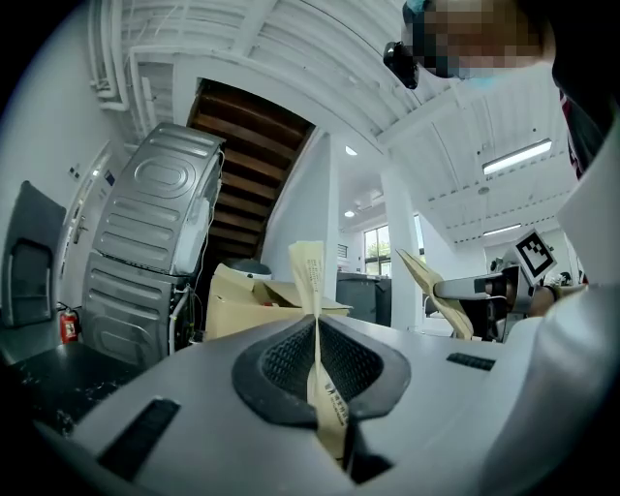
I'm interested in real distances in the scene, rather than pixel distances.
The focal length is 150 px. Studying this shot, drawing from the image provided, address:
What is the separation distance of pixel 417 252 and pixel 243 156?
2.079 m

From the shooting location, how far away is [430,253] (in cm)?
446.6

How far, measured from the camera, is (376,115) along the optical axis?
118.8 cm

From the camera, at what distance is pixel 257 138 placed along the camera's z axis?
4.211ft

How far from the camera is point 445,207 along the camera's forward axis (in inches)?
92.99

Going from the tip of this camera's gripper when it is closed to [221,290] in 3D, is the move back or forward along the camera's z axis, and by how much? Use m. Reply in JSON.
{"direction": "forward", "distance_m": 0.412}

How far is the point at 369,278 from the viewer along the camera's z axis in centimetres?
118.1

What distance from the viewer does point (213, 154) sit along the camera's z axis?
26.65 inches

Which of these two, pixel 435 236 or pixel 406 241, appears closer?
pixel 406 241

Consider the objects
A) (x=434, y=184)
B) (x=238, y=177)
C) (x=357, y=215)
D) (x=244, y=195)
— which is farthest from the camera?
(x=357, y=215)

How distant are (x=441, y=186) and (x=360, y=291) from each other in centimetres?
250.7

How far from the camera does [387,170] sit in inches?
62.92

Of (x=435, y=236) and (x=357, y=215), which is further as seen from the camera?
(x=357, y=215)

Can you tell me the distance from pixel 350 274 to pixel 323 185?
0.761 metres

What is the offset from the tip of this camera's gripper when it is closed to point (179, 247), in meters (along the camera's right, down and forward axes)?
(-0.623, -0.044, 0.440)

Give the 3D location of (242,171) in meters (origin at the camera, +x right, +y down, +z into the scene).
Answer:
(-0.801, -0.863, 1.517)

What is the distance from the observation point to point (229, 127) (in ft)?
3.687

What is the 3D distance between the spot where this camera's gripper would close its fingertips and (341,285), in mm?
1063

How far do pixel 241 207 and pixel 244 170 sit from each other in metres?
0.482

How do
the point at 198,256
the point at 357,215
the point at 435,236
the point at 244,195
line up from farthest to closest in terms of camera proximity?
the point at 357,215, the point at 435,236, the point at 244,195, the point at 198,256

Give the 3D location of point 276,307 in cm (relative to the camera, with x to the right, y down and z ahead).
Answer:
(-11.6, 20.8, 46.1)

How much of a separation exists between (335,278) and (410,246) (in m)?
0.868

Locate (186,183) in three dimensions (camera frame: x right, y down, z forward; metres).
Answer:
(-0.633, -0.316, 0.577)

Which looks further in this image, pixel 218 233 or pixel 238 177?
pixel 218 233

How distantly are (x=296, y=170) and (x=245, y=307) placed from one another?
1.884 meters

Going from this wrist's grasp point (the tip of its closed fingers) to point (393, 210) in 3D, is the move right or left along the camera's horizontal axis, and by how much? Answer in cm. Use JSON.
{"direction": "right", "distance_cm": 90.1}

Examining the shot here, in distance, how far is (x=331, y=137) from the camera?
4.169ft
